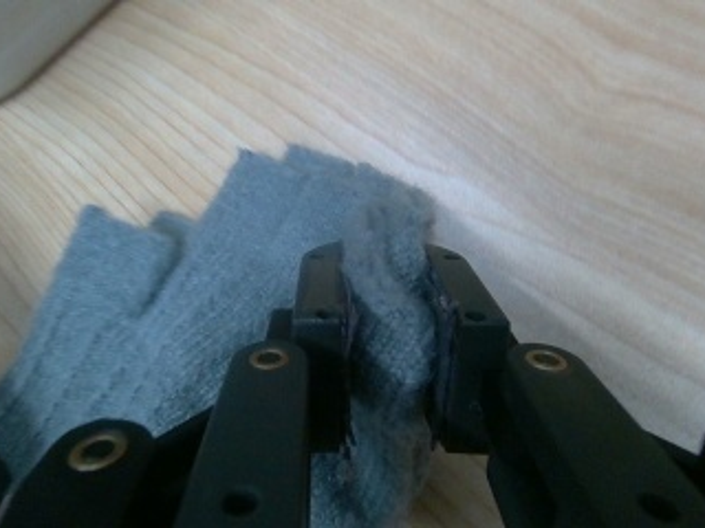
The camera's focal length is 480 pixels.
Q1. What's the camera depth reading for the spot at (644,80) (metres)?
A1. Around 0.137 m.

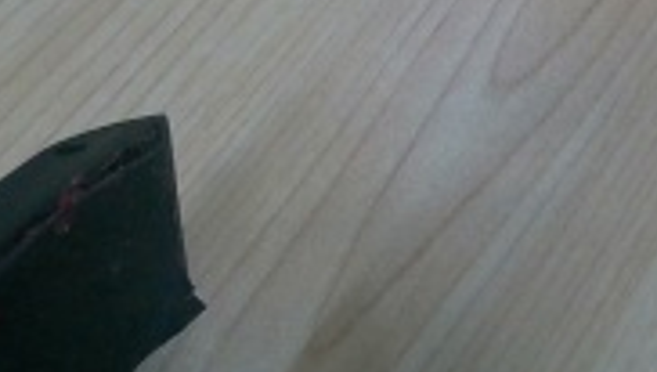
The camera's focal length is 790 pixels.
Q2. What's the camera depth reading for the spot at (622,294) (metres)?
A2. Around 0.108 m.

